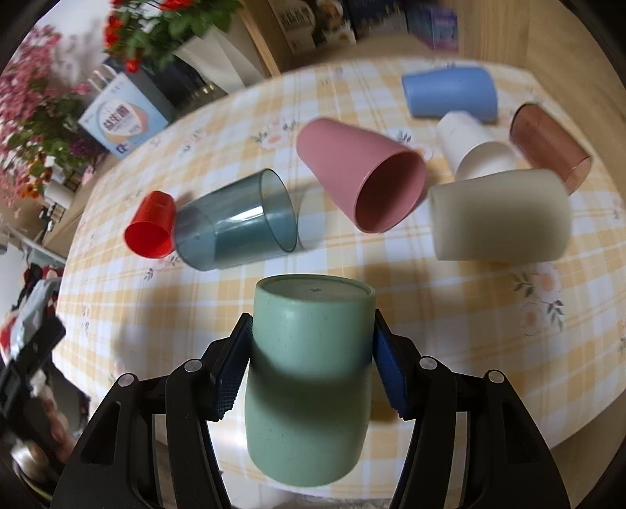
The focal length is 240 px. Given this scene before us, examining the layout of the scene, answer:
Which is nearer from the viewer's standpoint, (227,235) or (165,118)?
(227,235)

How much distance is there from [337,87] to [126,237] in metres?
0.361

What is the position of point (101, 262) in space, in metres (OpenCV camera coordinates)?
(-0.391, 0.005, 0.330)

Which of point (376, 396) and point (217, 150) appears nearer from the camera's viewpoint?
point (376, 396)

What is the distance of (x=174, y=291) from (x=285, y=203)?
155 millimetres

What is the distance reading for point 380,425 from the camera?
13.8 cm

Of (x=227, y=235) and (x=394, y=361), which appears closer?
(x=394, y=361)

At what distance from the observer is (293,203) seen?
23.2 centimetres

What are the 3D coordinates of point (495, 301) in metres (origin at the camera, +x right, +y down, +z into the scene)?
(0.144, 0.032, 0.144)

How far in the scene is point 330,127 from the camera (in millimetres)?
178

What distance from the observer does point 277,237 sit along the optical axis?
20.1 cm

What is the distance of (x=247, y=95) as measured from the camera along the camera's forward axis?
373 mm

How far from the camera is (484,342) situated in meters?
0.136

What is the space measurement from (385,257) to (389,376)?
12.1cm

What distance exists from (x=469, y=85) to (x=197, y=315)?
1.218 ft

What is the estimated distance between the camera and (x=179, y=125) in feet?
1.399

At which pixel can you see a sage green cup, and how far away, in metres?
(309, 376), 0.081 metres

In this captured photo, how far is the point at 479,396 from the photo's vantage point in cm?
5.6
